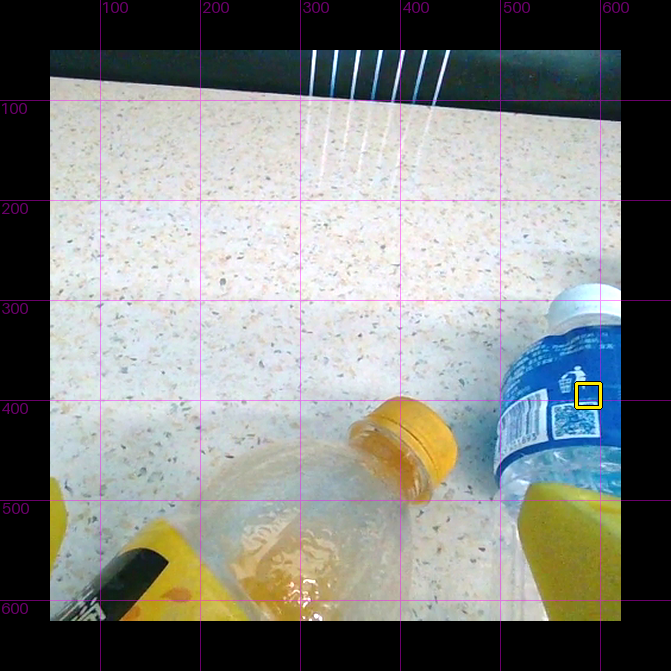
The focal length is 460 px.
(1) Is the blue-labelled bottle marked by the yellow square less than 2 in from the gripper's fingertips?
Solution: No.
